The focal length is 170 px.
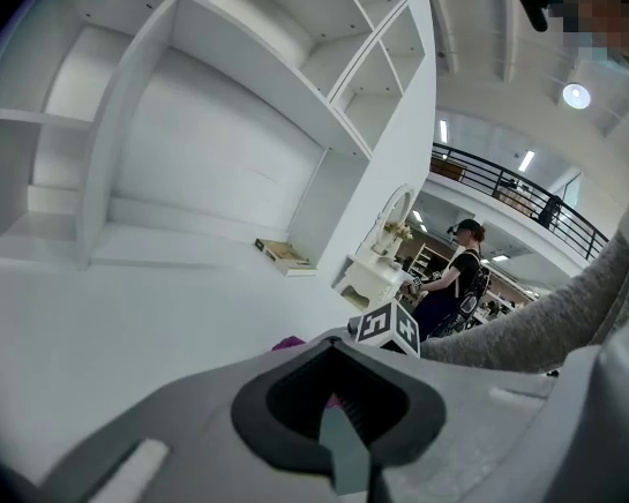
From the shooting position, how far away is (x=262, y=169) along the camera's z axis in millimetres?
614

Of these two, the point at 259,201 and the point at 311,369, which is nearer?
the point at 311,369

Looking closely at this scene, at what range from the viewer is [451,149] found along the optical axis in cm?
310.5

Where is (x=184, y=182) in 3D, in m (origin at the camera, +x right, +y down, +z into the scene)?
(-0.405, -0.212, 0.460)

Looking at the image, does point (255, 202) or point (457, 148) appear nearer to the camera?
point (255, 202)

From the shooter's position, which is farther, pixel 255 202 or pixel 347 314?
pixel 255 202

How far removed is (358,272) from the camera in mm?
1372

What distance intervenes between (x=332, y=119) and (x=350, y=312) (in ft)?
1.977

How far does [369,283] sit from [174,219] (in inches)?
49.44

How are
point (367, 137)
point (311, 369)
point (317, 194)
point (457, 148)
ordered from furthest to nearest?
point (457, 148) → point (317, 194) → point (367, 137) → point (311, 369)

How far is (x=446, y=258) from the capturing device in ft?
15.069

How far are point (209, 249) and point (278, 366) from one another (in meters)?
0.515

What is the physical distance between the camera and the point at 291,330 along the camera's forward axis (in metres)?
0.366

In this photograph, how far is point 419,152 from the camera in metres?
1.399

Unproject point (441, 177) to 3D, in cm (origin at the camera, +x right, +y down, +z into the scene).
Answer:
(275.6, -167.7, 309.3)

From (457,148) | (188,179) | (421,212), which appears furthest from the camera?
(421,212)

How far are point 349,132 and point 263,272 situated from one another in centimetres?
51.4

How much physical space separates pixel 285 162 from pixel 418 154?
1462 millimetres

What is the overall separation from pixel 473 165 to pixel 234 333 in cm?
493.3

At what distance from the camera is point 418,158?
144.9 cm

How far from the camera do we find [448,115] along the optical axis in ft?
9.922

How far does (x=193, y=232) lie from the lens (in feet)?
1.747

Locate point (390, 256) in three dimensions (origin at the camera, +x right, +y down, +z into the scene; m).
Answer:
(0.832, 0.055, 1.792)
